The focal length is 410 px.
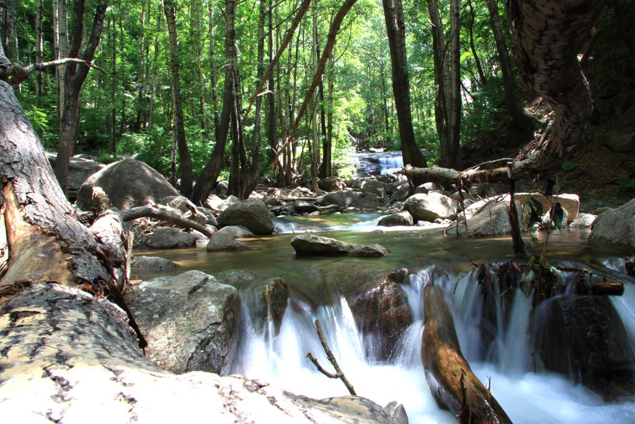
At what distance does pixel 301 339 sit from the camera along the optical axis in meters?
4.20

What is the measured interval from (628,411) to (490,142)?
14.1 m

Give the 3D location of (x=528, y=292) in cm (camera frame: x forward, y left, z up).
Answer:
(417, -216, -82)

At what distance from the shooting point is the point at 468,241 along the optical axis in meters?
7.09

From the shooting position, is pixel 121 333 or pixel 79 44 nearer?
pixel 121 333

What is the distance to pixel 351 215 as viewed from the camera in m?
14.1

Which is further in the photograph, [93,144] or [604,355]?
[93,144]

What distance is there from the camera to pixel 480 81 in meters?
21.2

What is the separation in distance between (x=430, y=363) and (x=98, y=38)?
9.25 metres

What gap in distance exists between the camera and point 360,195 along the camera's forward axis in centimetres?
1706

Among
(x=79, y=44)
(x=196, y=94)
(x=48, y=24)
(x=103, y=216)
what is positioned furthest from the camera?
(x=48, y=24)

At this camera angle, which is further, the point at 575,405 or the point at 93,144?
the point at 93,144

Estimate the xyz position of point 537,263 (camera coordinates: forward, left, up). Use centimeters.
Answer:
(407, -220, -52)

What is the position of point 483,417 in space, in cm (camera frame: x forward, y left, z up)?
(264, -108, -133)

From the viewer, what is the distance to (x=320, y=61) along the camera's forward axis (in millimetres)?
1587

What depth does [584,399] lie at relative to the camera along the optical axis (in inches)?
137

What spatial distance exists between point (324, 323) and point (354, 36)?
2982cm

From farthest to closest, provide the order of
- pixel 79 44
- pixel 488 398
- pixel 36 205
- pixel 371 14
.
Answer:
pixel 371 14 > pixel 79 44 > pixel 36 205 > pixel 488 398

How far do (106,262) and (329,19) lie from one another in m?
20.4

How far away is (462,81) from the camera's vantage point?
2698 centimetres

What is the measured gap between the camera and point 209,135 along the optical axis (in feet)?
83.8

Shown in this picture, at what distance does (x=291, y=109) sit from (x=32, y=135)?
22.4 metres

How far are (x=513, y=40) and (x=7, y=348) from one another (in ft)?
6.90
